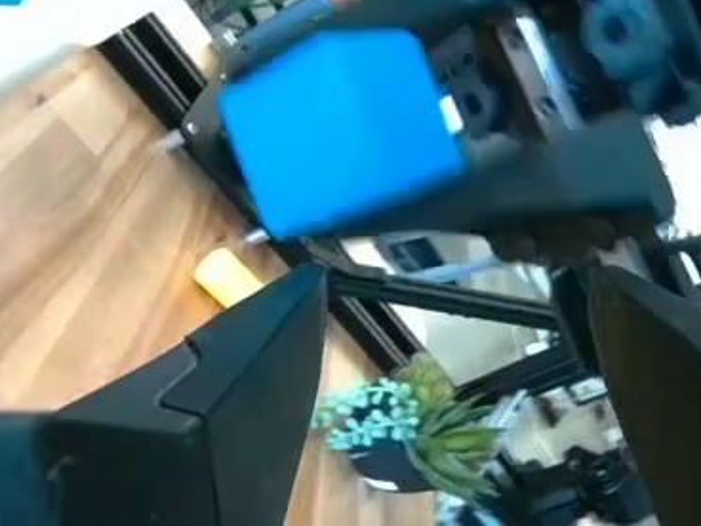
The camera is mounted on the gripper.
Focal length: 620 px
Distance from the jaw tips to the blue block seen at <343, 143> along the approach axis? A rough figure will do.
8 mm
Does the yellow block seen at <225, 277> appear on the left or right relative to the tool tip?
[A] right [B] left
[B]
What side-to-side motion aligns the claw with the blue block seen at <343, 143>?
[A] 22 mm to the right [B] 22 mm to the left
[B]
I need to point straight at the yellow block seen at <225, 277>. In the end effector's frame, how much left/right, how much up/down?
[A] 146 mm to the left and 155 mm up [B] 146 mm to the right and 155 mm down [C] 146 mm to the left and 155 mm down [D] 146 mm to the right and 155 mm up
[C]
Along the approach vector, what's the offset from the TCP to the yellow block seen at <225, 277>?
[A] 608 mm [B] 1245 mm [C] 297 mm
[C]
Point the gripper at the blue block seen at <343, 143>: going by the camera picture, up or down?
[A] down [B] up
[B]
